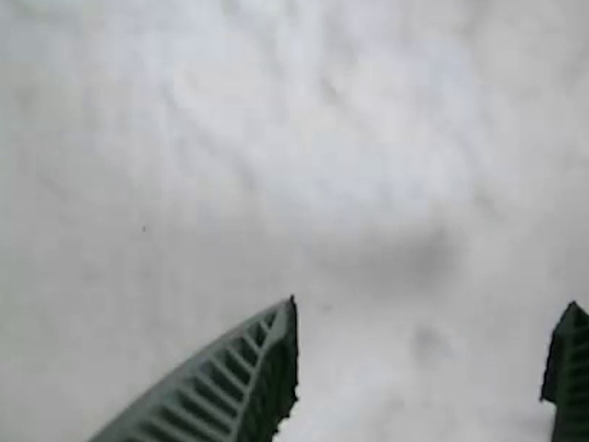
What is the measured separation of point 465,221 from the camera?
148mm

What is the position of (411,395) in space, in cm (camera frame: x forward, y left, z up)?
(15.3, -2.8, -4.1)

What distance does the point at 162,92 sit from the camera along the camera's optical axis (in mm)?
160

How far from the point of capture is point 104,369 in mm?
168

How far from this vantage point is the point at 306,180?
0.155 m

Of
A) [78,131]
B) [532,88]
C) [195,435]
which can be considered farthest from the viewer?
[78,131]

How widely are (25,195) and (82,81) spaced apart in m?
0.032

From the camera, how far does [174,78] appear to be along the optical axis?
15.9 cm

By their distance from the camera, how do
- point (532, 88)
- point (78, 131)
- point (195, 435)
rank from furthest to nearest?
1. point (78, 131)
2. point (532, 88)
3. point (195, 435)

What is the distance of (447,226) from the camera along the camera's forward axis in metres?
0.149

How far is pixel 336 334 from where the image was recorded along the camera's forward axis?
0.156 meters

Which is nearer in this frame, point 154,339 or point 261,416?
point 261,416

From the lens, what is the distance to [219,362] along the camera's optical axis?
0.105m

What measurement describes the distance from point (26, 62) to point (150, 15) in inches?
1.34

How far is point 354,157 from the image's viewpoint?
0.152 meters

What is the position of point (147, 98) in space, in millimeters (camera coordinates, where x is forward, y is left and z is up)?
(161, 36, 30)

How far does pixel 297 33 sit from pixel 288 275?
0.189 ft

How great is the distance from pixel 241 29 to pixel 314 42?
1.8cm

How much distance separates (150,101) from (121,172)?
19 millimetres

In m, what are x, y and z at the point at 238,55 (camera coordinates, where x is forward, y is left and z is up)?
(0.156, 0.013, 0.040)

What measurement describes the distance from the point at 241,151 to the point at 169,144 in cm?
1.8

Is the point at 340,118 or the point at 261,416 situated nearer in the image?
the point at 261,416
